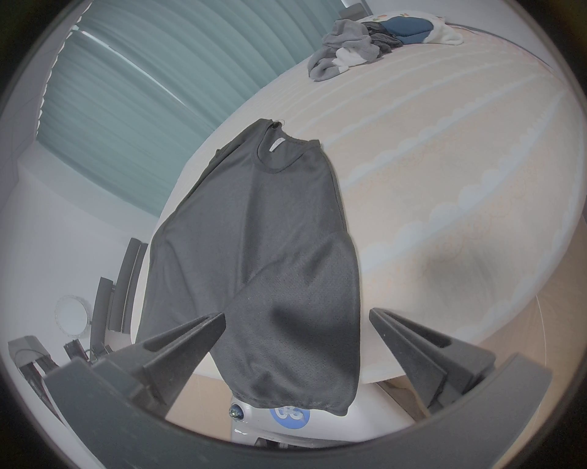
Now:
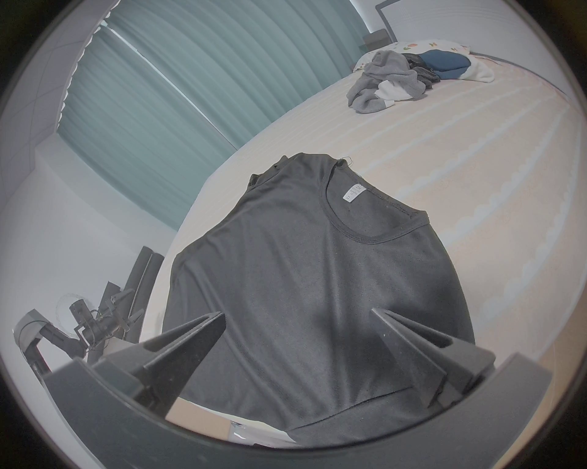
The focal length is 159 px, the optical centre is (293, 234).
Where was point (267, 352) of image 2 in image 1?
[209, 295]
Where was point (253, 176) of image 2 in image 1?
[217, 151]
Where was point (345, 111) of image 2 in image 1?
[305, 82]
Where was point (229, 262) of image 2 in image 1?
[192, 228]
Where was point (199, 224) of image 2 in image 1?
[175, 204]
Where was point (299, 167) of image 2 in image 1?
[252, 136]
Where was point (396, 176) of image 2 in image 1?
[327, 128]
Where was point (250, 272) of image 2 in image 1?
[205, 232]
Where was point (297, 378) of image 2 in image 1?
[226, 314]
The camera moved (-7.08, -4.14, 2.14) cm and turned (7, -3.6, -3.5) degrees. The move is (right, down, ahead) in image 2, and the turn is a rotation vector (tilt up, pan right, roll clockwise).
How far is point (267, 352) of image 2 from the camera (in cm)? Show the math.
Same point in image 1: (209, 295)
Lens distortion: too large to triangulate
Estimated depth ≈ 15.4 cm
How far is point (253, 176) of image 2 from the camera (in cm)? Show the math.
Same point in image 1: (217, 151)
Lens distortion: too large to triangulate
Estimated depth ≈ 42.7 cm
